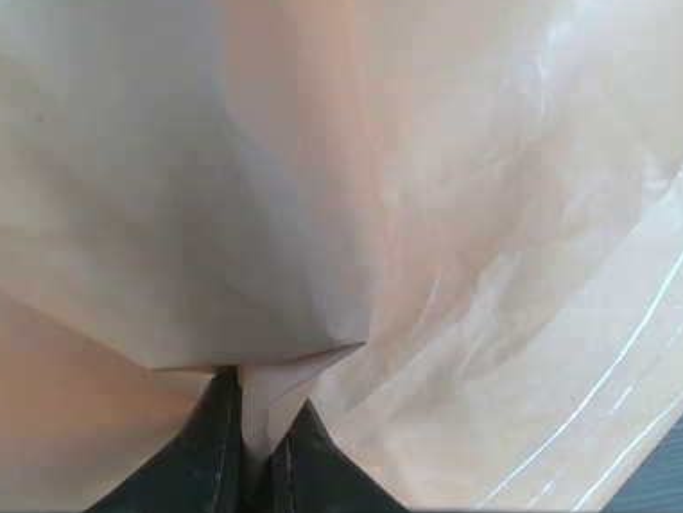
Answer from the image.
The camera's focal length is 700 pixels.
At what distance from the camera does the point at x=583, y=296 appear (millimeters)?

About 172 mm

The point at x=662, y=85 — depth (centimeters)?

About 16.6 cm

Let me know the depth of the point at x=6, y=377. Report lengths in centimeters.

About 15.1 cm

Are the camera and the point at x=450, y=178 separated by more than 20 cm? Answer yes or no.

No

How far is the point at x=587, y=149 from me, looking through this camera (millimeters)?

About 167 mm

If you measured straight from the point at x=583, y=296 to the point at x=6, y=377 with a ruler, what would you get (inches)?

About 5.4 in

